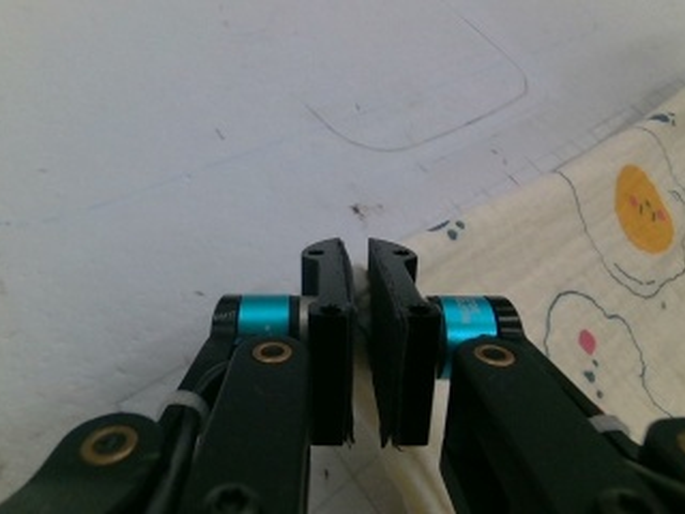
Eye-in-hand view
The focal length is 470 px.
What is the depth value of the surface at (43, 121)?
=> about 145 millimetres
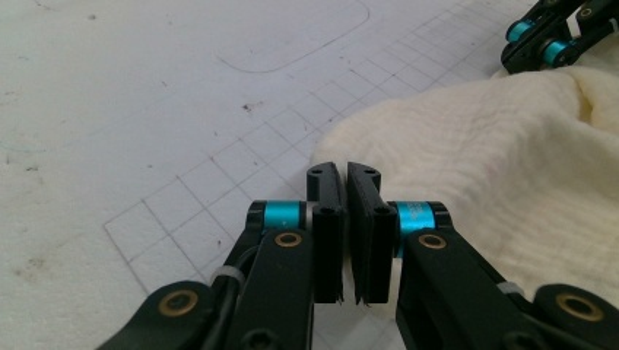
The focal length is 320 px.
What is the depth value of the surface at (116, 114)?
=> about 184 millimetres
